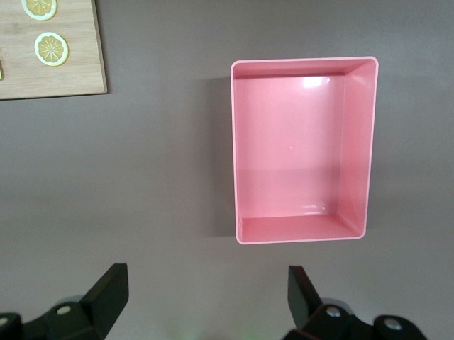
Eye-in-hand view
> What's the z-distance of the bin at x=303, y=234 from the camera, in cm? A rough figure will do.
~53 cm
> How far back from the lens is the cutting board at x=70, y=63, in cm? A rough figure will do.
~52 cm
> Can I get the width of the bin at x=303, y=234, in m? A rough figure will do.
~0.26 m
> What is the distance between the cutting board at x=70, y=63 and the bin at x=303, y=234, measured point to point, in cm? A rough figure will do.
~55 cm
